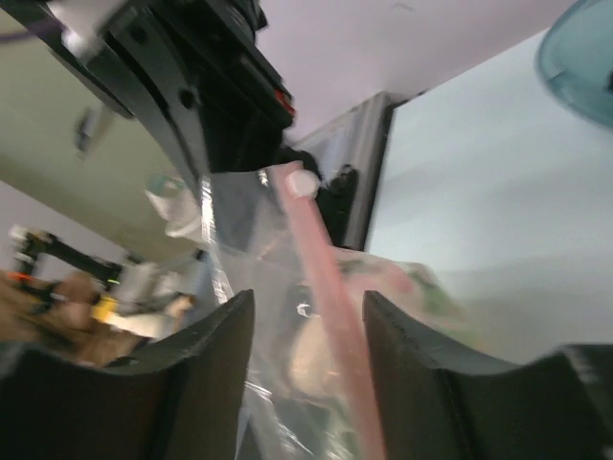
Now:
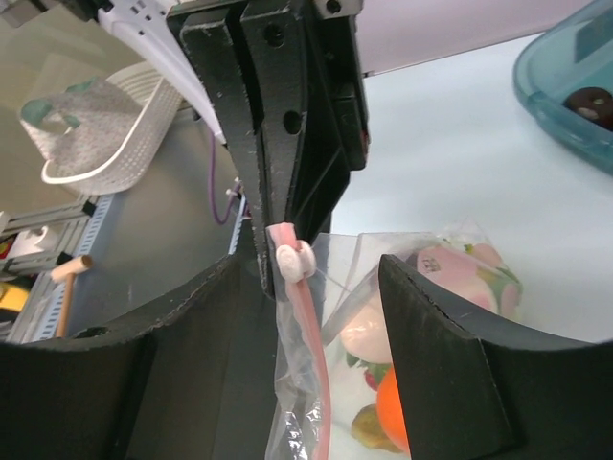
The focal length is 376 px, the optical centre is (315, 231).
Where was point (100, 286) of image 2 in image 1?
[197, 319]
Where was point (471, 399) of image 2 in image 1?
on the gripper
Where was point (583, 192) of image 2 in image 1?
out of view
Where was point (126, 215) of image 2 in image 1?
hidden
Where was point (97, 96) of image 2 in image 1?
hidden
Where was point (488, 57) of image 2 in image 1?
out of view
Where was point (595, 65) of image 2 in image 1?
out of view
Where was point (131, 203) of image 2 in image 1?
hidden
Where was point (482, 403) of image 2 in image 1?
on the gripper
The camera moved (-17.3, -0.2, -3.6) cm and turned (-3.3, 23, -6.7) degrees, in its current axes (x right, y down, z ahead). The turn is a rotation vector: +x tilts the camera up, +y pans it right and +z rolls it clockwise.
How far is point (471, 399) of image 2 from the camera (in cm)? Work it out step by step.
In image 1: it moves with the camera, so can't triangulate
Depth by eye ≈ 7.5 cm
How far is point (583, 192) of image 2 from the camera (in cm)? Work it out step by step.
In image 1: out of view, so can't triangulate
Depth by eye ≈ 45.7 cm
